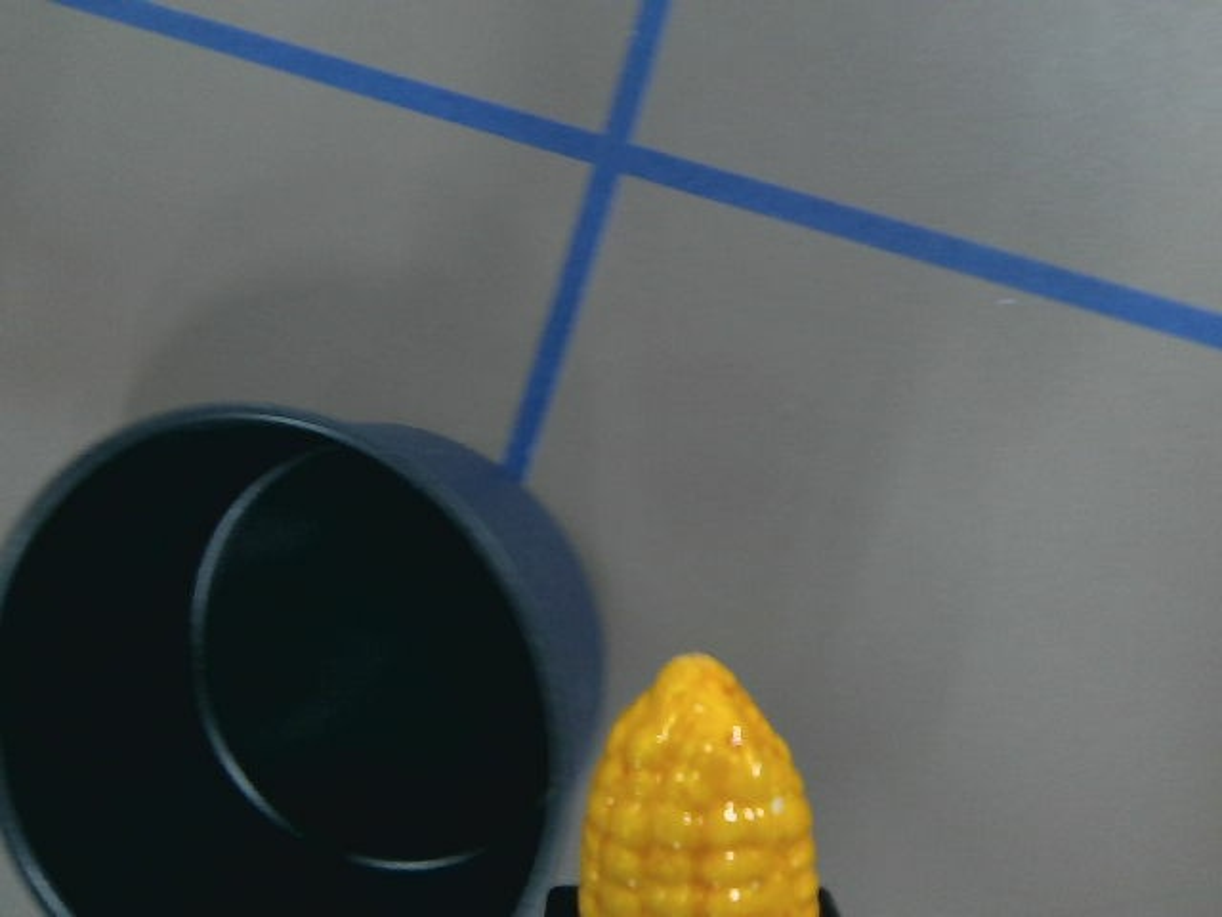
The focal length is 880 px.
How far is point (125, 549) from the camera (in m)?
0.278
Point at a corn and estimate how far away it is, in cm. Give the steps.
Location: (697, 810)
Edges: (592, 785), (800, 785)
Apparent size = 800 - 592 = 208 px
Real size ≈ 3.6 cm
Depth = focal length * real size / apparent size = 880 * 3.6 / 208 = 15.2 cm
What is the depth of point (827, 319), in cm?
28.3
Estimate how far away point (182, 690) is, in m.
0.307
